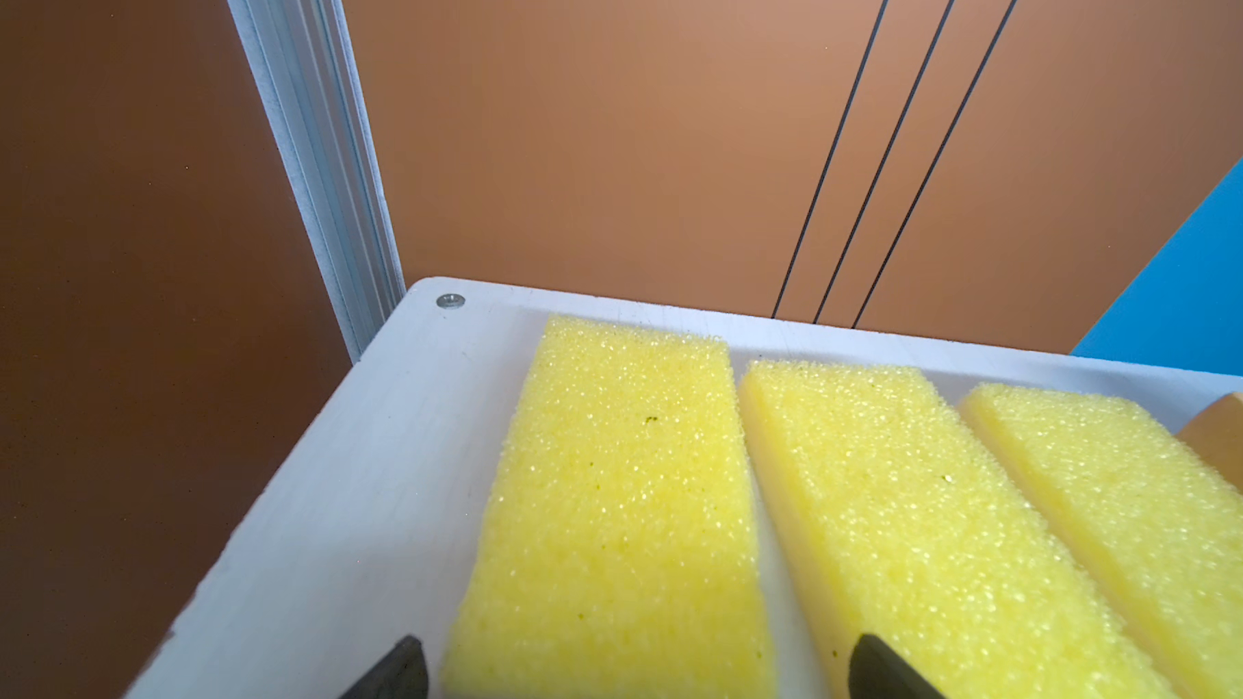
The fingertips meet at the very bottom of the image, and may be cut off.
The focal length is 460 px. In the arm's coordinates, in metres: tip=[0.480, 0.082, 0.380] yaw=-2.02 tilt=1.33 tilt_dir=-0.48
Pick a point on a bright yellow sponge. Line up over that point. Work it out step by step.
Bright yellow sponge: pixel (609, 626)
Going straight down, the gripper lands at: (637, 667)
Gap right in the image ≈ -0.006 m
Gap up in the image ≈ 0.006 m
Image right, in the arm's axes = (cos(yaw), sin(yaw)) = (cos(-2.02), sin(-2.02)) = (-0.434, -0.901)
Image up, in the arm's axes = (-sin(yaw), cos(yaw)) = (0.901, -0.434)
Move = gap right × image right + gap up × image up = -0.006 × (-0.434, -0.901) + 0.006 × (0.901, -0.434) = (0.008, 0.003) m
New position = tip + move = (0.480, 0.082) + (0.008, 0.003) = (0.488, 0.085) m
Distance to move = √(0.008² + 0.003²) = 0.009 m
Lined up before the move (within 0.02 m)? 0.009 < 0.02, so yes
